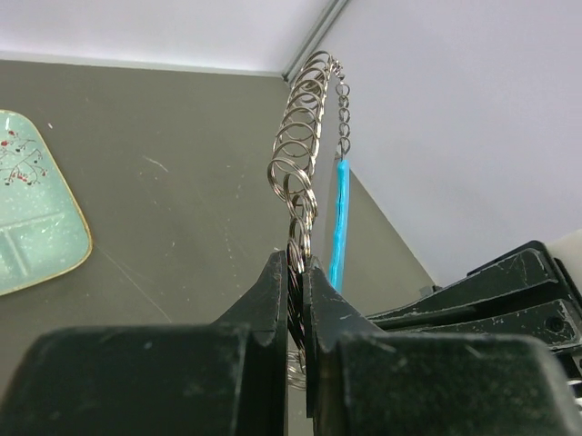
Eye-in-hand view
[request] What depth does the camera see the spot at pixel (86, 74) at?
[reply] about 53.8 cm
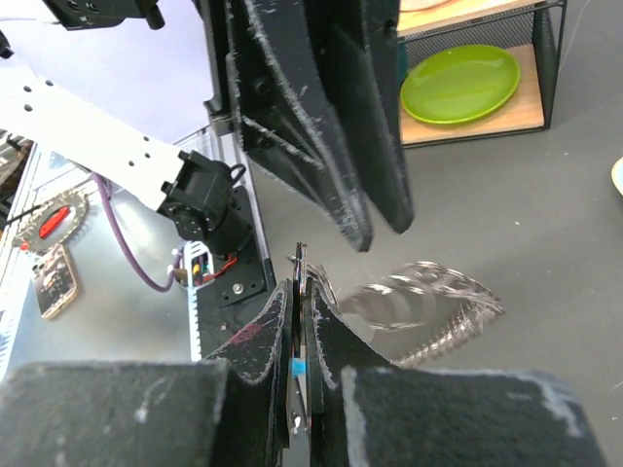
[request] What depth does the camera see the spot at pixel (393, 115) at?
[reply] about 15.4 cm
